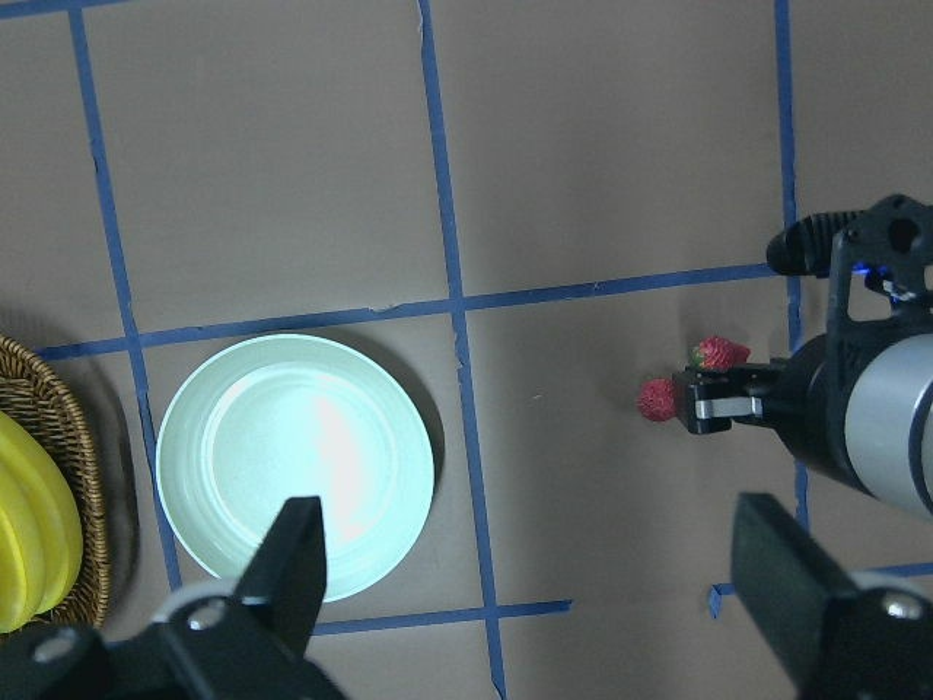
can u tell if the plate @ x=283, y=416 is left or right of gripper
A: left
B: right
A
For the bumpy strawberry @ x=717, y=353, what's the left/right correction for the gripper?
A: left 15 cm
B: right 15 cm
B
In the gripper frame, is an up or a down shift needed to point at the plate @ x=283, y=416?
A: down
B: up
A
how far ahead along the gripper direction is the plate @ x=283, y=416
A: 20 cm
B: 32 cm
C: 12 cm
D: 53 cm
B
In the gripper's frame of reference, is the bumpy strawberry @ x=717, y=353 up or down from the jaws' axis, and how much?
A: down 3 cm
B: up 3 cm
A
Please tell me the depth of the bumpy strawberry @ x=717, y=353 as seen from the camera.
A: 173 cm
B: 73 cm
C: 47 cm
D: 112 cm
C
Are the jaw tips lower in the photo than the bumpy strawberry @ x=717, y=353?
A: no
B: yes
B
